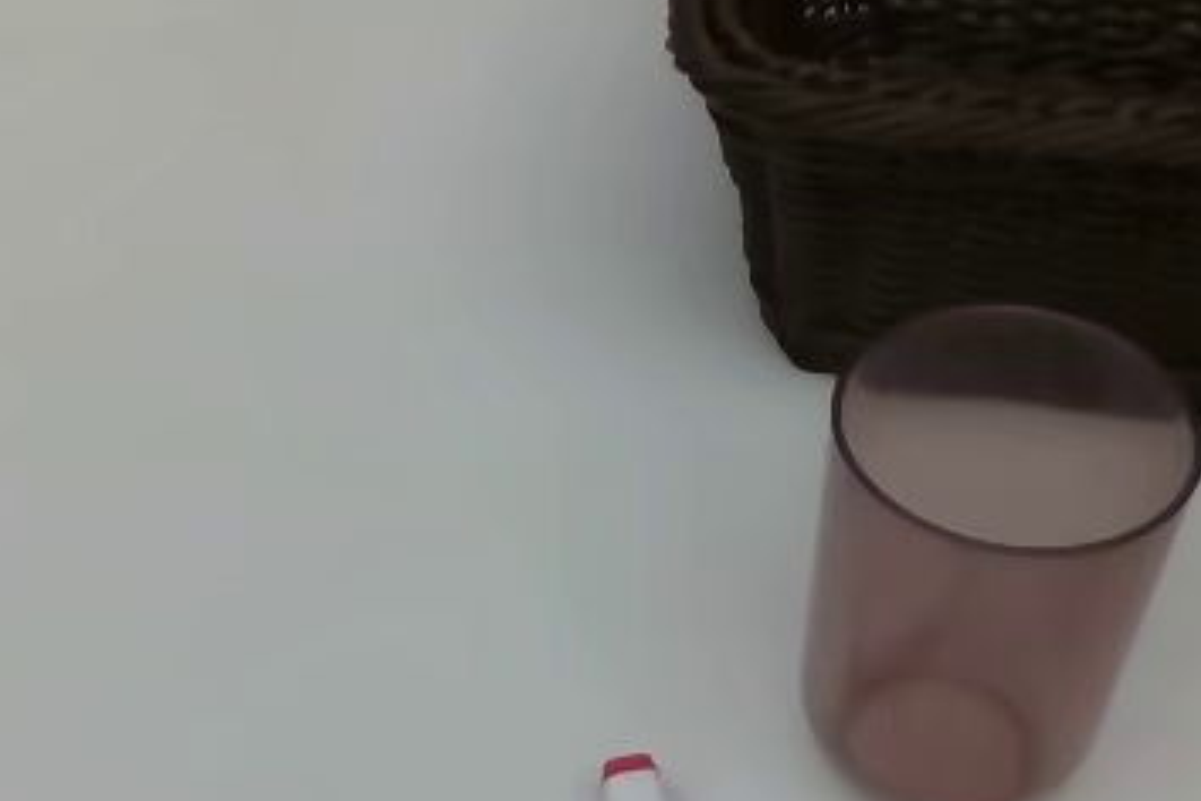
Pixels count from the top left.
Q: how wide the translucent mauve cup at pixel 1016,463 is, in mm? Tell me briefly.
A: 58 mm
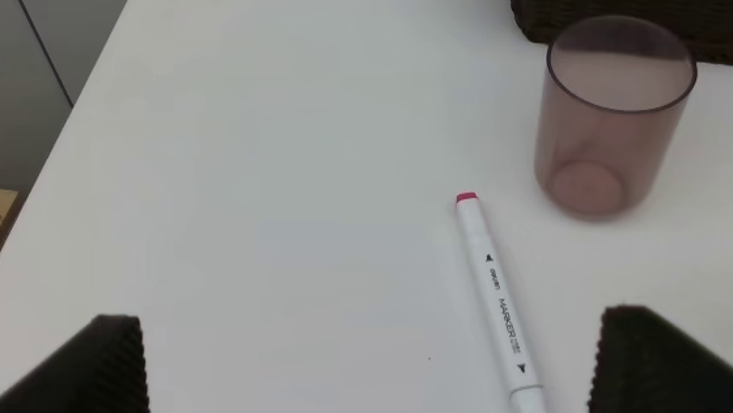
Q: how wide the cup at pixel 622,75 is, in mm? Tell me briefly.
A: 64 mm
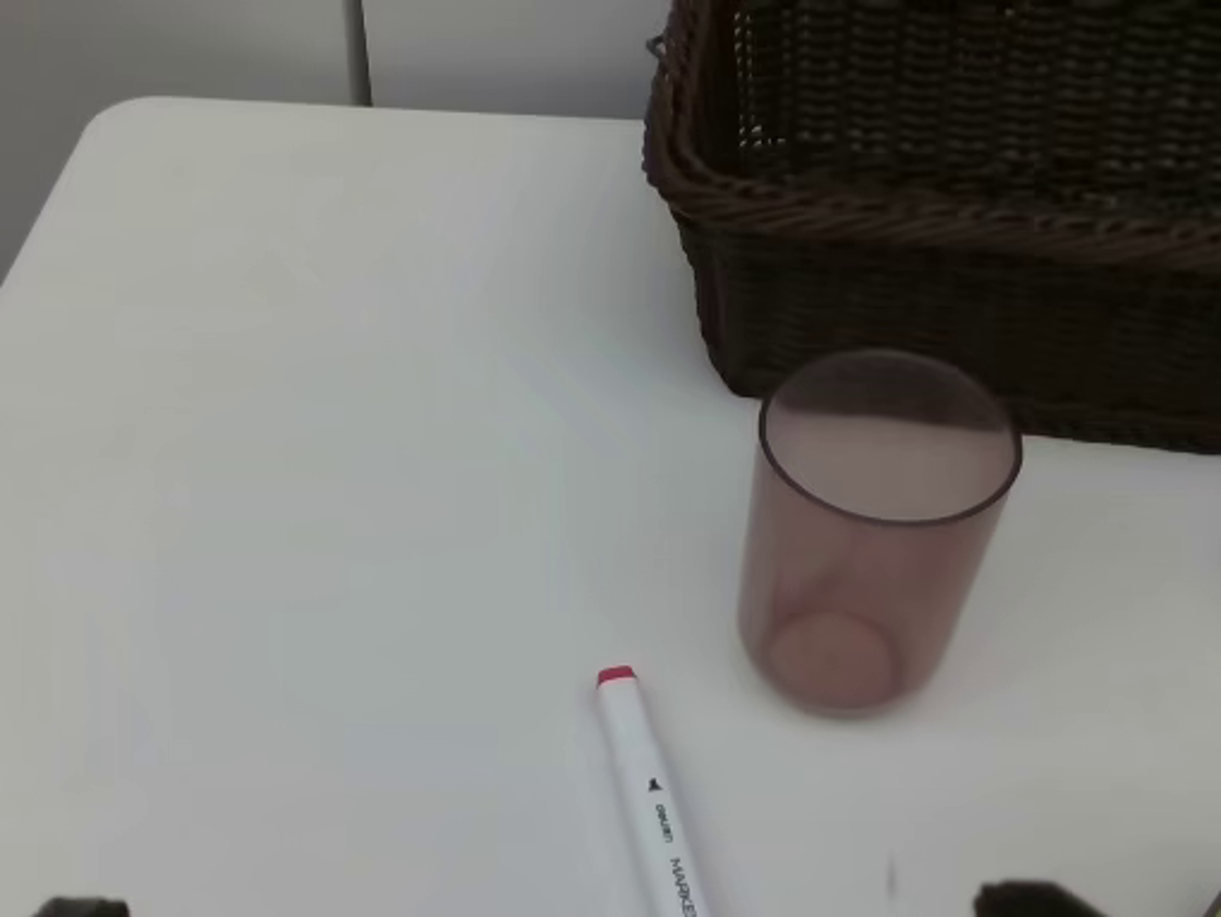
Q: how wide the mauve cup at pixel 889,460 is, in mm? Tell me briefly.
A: 58 mm
